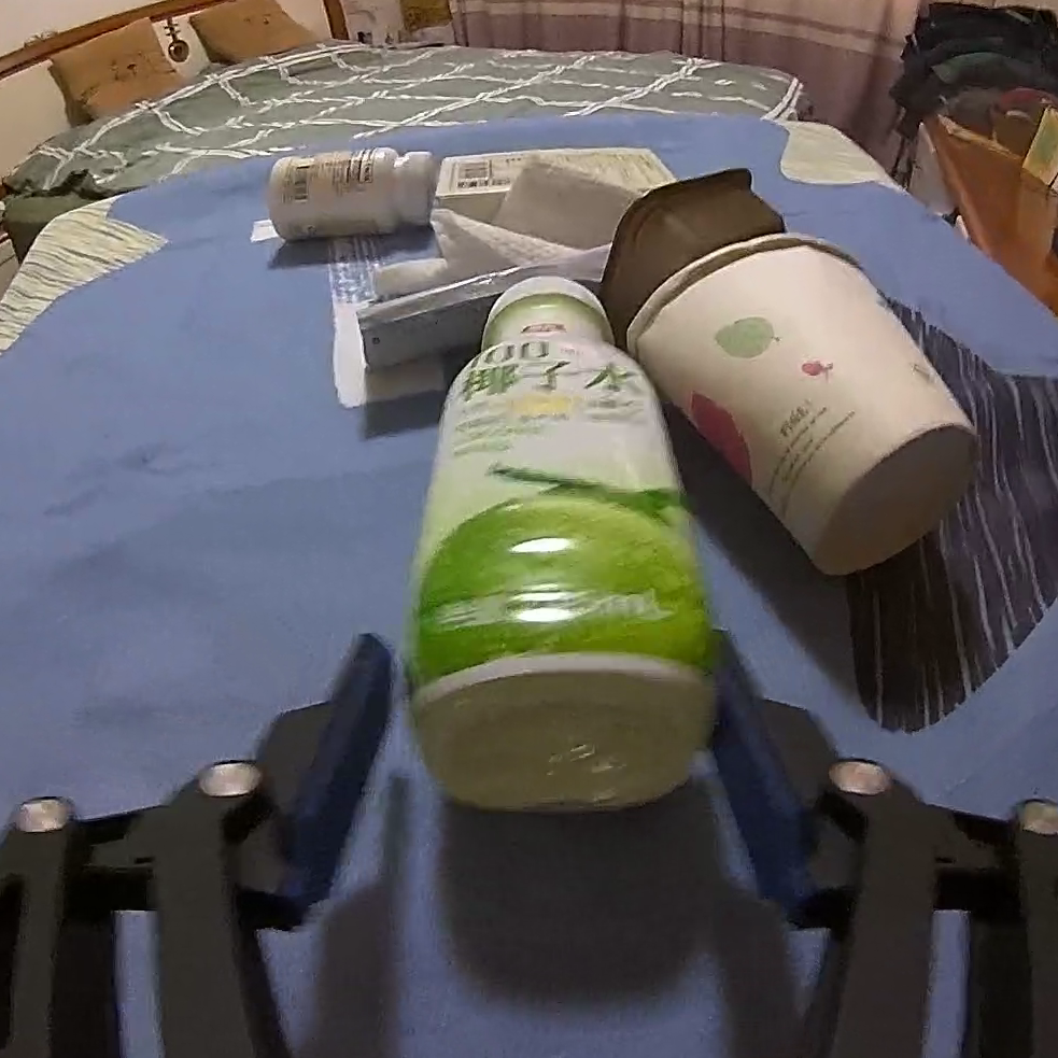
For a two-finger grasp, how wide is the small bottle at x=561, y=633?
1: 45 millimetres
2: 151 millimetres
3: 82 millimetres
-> 1: 45 millimetres
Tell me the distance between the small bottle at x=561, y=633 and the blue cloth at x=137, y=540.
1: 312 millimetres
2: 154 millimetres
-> 2: 154 millimetres
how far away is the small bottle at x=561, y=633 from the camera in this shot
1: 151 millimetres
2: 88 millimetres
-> 2: 88 millimetres
